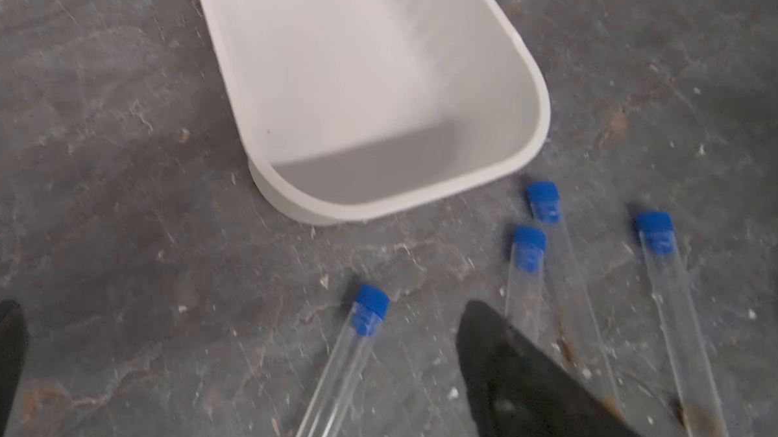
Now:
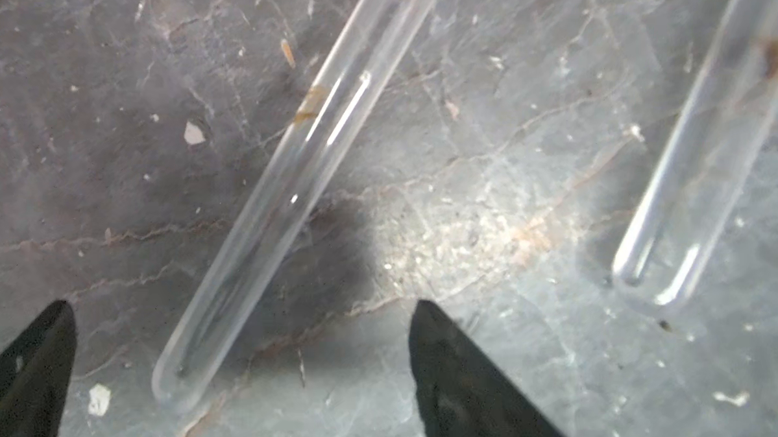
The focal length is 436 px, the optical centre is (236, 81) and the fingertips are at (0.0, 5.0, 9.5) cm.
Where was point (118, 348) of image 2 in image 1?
out of view
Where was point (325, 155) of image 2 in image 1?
out of view
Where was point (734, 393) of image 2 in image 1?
out of view
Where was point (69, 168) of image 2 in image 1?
out of view
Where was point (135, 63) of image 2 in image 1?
[191, 431]
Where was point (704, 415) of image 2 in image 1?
out of view
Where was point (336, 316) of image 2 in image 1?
out of view
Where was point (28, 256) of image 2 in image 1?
out of view
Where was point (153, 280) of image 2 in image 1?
out of view
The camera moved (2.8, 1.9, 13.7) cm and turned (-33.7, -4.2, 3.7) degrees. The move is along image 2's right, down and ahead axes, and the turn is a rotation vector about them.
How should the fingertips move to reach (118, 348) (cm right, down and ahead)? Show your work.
Match in image 1: out of view, so can't triangulate
Depth by eye ~ 11.4 cm
Right of the camera ~ -3.1 cm
Down from the camera ~ 6.6 cm
Offset = (right, down, depth) - fingertips = (-3.1, 6.6, 11.4) - (0.0, 5.0, 9.5) = (-3.1, 1.6, 1.9) cm
If I closed now, would that point be between the fingertips? no
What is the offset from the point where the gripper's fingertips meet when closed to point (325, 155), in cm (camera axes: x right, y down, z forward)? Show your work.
Match in image 1: out of view, so can't triangulate
Depth by eye ~ 11.1 cm
Right of the camera = (x - centre x) * depth / focal length = (325 - 236) * 11.1 / 436 = 2.3 cm
Down from the camera = (y - centre y) * depth / focal length = (155 - 81) * 11.1 / 436 = 1.9 cm
Offset = (right, down, depth) - fingertips = (2.3, 1.9, 11.1) - (0.0, 5.0, 9.5) = (2.3, -3.1, 1.6) cm
If I closed now, would that point be between the fingertips? no
